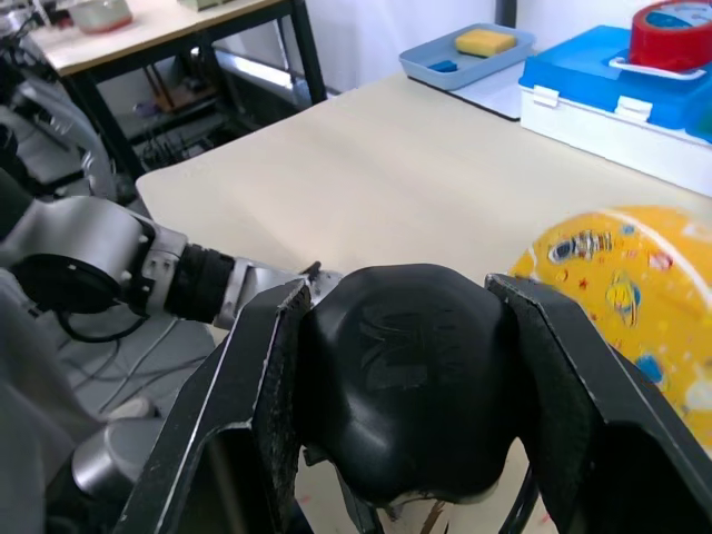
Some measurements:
> distance from camera to the spot at [680, 355], in millimetres?
Approximately 214 mm.
> I wonder if the spot at [165, 298] is further away from the camera than the spot at [473, 21]. Reply YES or NO.
NO
> Distance of the spot at [452, 167] from the lens, in millimetres?
Its depth is about 599 mm.
> In this picture, how far from the camera is the spot at [474, 139], in millimetres?
About 641 mm.
> How far into the scene is the spot at [161, 260], counting from the camera, in millimetres?
Somewhere near 317 mm.
> What's the distance to the spot at [505, 443] from the camera position, in millimetres?
Somewhere near 71 mm.
> What is the distance between the spot at [680, 355] and the spot at [452, 167], measured point to point, in millimetres?
Somewhere around 424 mm.
